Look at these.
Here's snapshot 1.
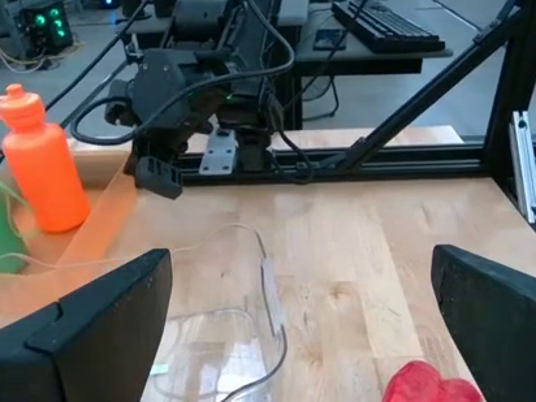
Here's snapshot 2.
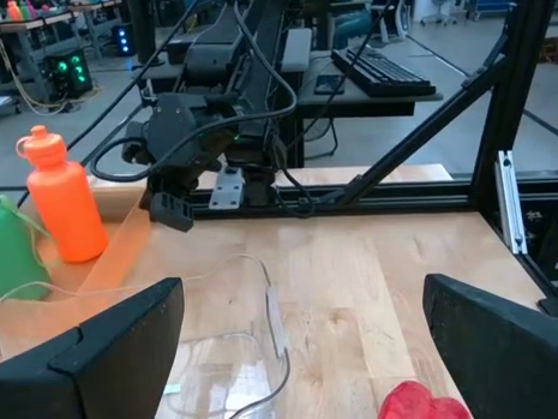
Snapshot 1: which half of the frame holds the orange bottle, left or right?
left

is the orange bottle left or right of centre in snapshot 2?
left

